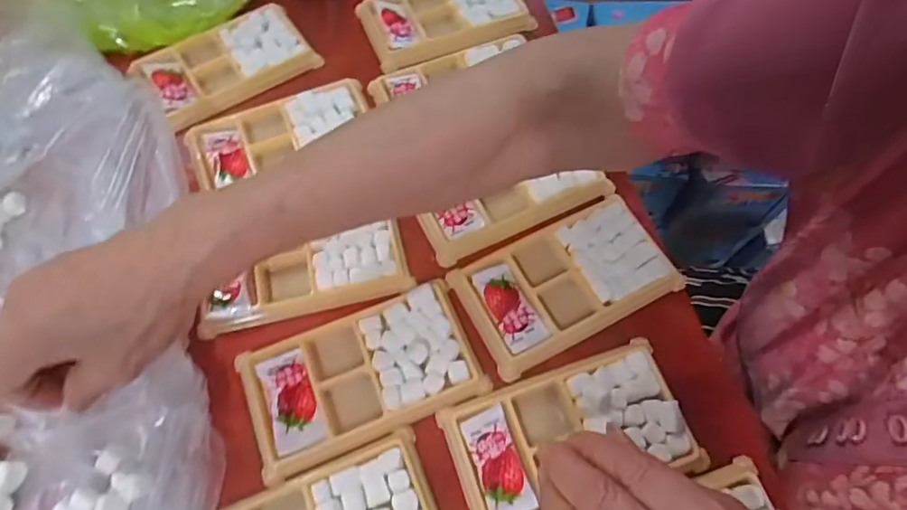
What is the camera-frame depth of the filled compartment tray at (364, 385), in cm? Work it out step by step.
Opposite edges: (252, 422), (463, 330)
Real span parallel to the image plane ≈ 13.9 cm
Span in pixels = √((463 - 252)² + (422 - 330)²) = 230 px
Focal length ≈ 550 px
Distance from the camera = focal length × real span / span in pixels = 550 × 13.9 / 230 = 33.2 cm
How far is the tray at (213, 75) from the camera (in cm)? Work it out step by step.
Opposite edges: (128, 72), (324, 60)
Real span parallel to the image plane ≈ 15.8 cm
Span in pixels = √((324 - 128)² + (72 - 60)²) = 196 px
Distance from the camera = focal length × real span / span in pixels = 550 × 15.8 / 196 = 44.3 cm
